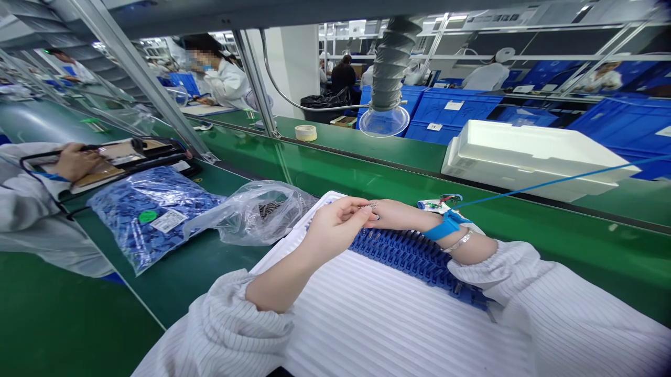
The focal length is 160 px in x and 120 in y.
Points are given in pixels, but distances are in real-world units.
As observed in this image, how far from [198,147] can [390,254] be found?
29.31 inches

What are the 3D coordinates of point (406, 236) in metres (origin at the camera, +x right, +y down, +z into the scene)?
(0.149, 0.119, 0.315)

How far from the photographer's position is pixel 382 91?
429mm

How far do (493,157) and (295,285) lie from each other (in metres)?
0.642

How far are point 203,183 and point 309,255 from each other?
0.645 meters

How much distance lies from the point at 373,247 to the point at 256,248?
0.789ft

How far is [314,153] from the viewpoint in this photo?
887 millimetres

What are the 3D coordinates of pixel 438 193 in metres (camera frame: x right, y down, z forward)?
(0.464, 0.014, 0.692)

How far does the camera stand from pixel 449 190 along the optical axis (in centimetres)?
66.8

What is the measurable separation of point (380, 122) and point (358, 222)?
0.568 meters

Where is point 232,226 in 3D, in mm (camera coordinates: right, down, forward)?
(-195, 97, 329)

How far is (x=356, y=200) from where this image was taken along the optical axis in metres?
0.211

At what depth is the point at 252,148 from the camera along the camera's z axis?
1746mm

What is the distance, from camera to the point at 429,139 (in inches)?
64.27

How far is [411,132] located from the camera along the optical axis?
1.656 metres

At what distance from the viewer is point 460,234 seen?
0.209m

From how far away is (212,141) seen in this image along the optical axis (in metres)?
1.038
